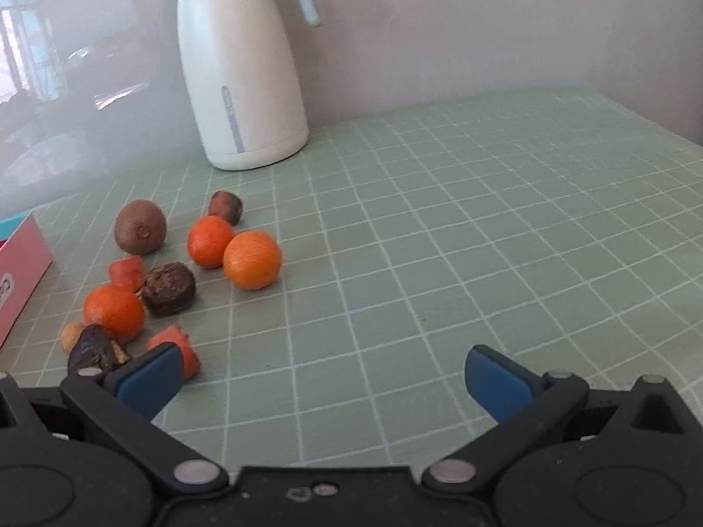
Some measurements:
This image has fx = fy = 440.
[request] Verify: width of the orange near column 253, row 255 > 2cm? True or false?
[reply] True
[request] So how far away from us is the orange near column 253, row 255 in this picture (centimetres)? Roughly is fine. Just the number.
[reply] 27
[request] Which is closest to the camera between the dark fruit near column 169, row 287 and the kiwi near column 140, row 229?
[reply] dark fruit
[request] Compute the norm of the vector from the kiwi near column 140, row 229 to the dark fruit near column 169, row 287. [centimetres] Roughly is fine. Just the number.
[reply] 9
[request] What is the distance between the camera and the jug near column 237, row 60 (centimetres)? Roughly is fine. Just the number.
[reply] 41
